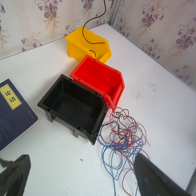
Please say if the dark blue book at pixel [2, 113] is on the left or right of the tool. left
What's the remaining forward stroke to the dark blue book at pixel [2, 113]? 20.7 centimeters
